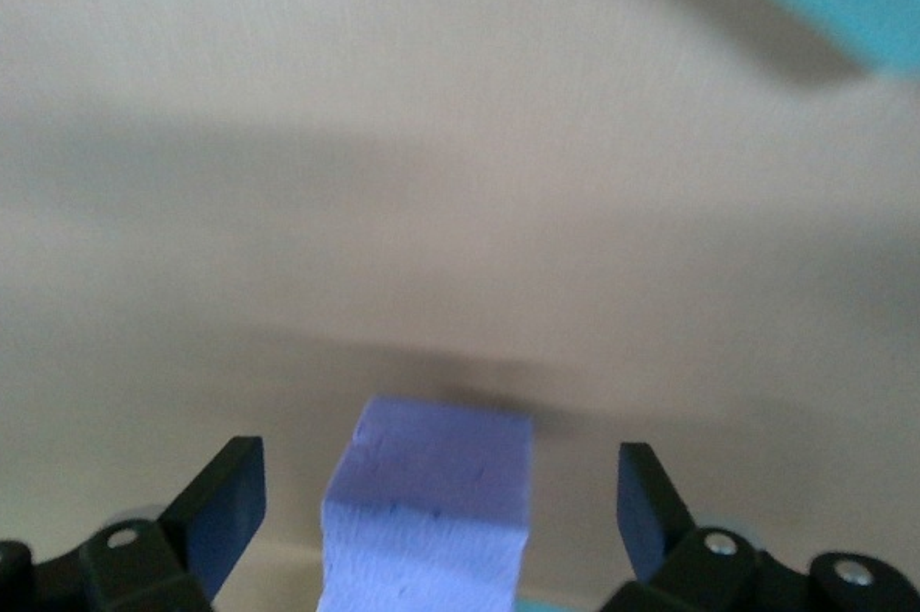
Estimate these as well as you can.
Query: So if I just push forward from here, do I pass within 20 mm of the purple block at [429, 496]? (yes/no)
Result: yes
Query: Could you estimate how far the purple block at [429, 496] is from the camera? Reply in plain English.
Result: The camera is 165 mm from the purple block at [429, 496].
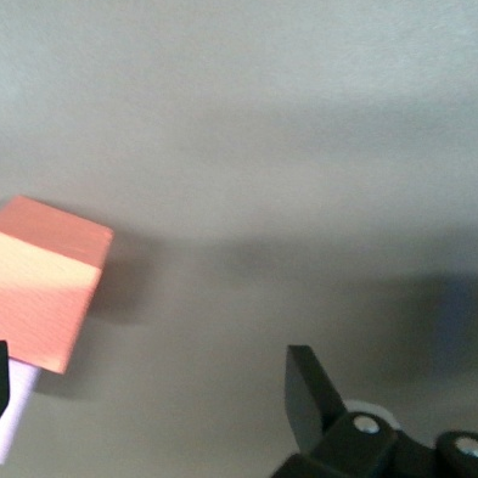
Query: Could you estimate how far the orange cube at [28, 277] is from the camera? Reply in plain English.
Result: The camera is 221 mm from the orange cube at [28, 277].
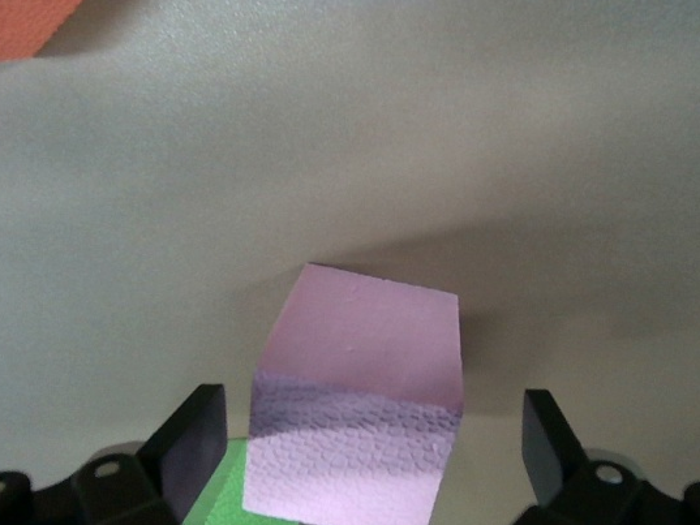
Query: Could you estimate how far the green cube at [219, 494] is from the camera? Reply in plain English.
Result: The camera is 209 mm from the green cube at [219, 494].
